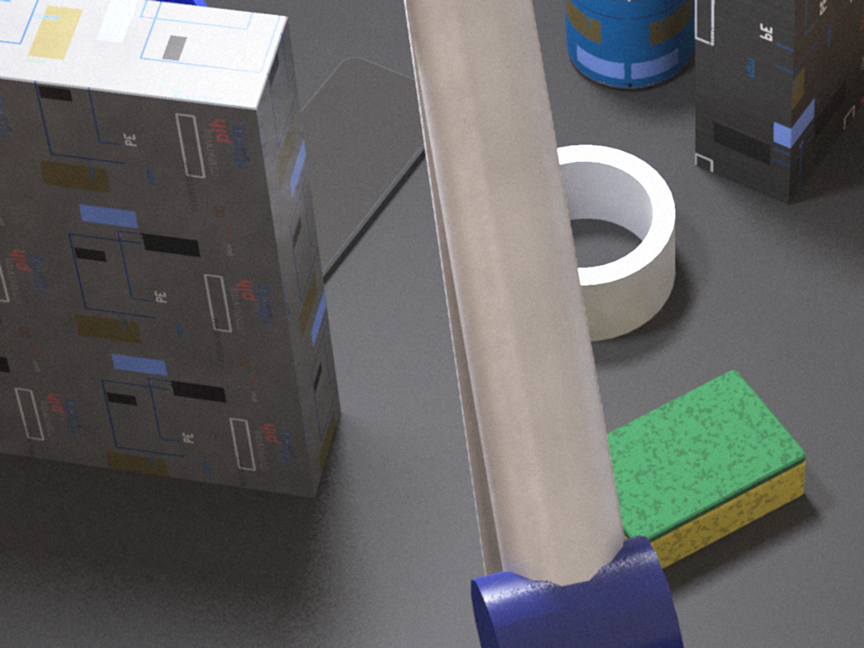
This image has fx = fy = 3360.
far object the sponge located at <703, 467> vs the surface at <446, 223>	the sponge located at <703, 467>
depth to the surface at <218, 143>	1.5 m
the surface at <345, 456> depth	1.8 m
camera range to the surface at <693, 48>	1.9 m
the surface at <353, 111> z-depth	1.9 m
